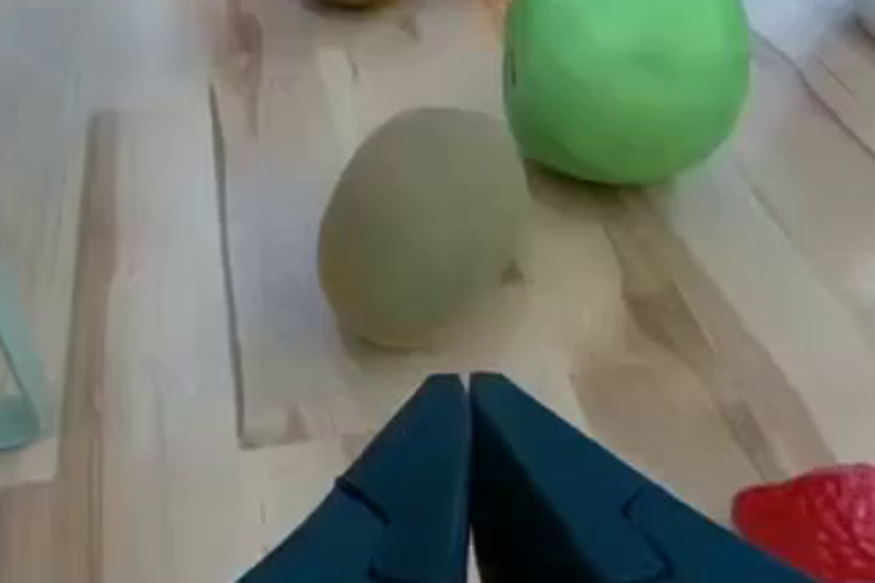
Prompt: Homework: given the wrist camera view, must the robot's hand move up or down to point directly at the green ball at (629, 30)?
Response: Up

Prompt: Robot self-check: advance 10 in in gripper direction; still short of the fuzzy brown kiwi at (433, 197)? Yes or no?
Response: No

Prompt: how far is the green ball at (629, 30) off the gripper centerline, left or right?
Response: 2.1 in to the right

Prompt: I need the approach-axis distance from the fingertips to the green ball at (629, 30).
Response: About 6.1 in

